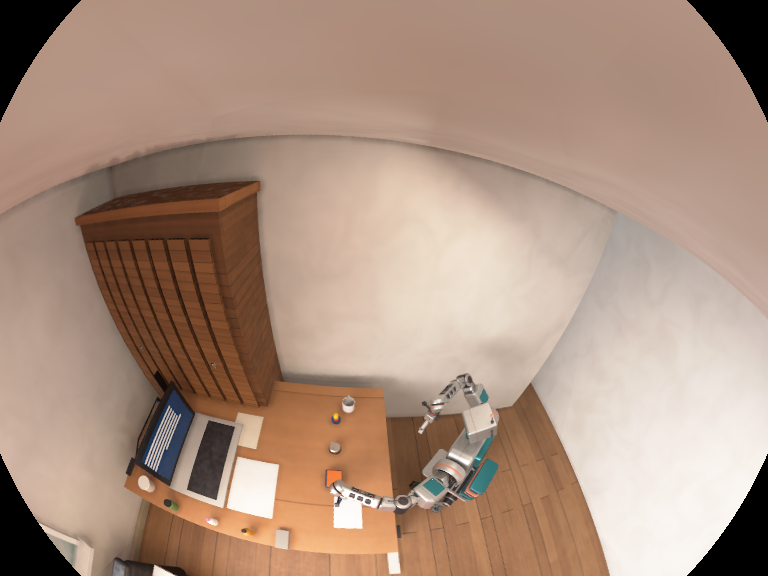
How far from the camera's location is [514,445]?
7.648 feet

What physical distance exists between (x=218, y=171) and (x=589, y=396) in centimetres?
404.3

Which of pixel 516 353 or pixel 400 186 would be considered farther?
pixel 516 353

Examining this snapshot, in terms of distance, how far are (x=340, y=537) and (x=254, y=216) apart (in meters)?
1.999

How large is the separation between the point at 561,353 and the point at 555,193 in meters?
2.307

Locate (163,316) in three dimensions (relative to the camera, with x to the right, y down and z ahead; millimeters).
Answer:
(-1380, 178, 1145)

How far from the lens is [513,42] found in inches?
2.33

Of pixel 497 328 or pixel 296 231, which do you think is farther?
pixel 497 328

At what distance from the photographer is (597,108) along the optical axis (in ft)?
0.274

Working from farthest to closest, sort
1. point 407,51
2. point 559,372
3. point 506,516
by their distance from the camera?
point 559,372 → point 506,516 → point 407,51

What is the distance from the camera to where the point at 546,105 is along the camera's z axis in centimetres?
12.1

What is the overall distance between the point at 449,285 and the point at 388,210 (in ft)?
2.268

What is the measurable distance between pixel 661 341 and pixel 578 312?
1.241 metres

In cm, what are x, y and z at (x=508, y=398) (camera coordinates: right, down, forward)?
(157.5, 139.8, 271.1)

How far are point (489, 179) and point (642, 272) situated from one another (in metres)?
1.993

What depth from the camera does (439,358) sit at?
2145mm

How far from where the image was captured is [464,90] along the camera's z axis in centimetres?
15.0

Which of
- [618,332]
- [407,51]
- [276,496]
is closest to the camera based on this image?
[407,51]

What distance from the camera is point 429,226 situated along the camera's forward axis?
1505 millimetres

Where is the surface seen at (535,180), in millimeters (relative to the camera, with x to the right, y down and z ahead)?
(1005, -713, 1357)

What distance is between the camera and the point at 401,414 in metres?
2.628

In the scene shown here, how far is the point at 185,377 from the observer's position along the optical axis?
1467 millimetres

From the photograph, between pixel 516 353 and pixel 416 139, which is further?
pixel 516 353
